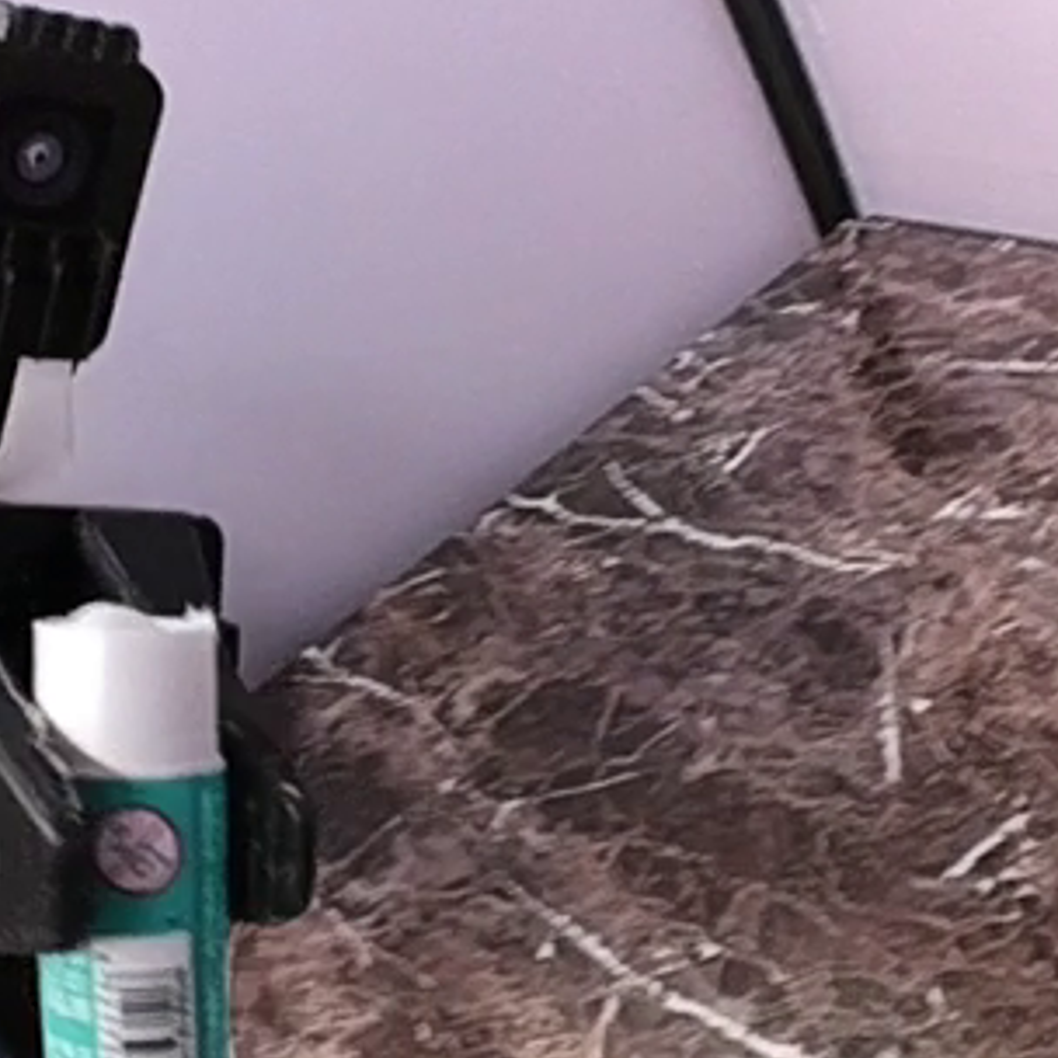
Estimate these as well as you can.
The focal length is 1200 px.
In a left-to-right mirrored copy of this picture, which half holds the white ribbed cap at pixel 116,673: left or right? Format: JSON
Answer: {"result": "right"}
Ignoring the half of the frame that the glue stick at pixel 133,1004 is in, which half remains to look at, right or left? Format: JSON
Answer: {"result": "right"}
Suppose a robot must pull the white ribbed cap at pixel 116,673, not push it, so it ends up further off-centre in the image. Which side of the white ribbed cap at pixel 116,673 should the gripper hold, left or right? Format: JSON
Answer: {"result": "left"}
In a horizontally flipped print of this photo, which half, left or right, should you tell a friend to check for the glue stick at pixel 133,1004? Format: JSON
Answer: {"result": "right"}
